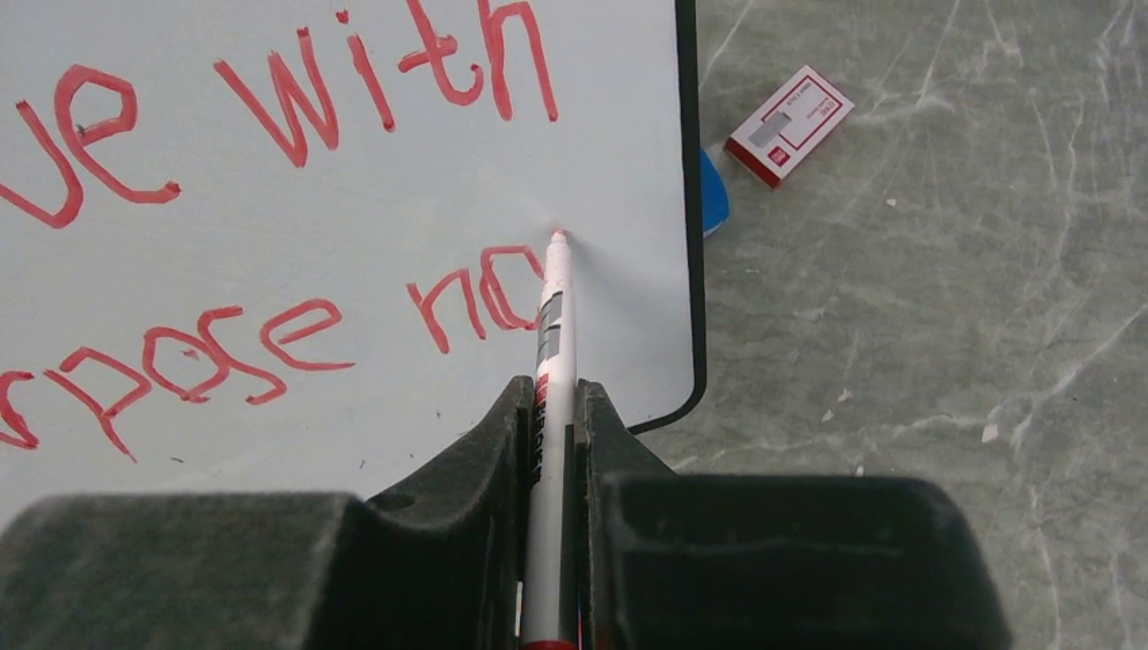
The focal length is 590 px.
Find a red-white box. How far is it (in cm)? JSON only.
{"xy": [787, 127], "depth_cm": 32.0}
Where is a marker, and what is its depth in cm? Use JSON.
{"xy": [551, 572], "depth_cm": 9.6}
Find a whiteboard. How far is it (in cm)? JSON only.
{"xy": [233, 243], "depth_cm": 16.7}
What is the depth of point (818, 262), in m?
0.32
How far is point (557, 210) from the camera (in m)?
0.19
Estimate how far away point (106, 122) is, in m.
0.14
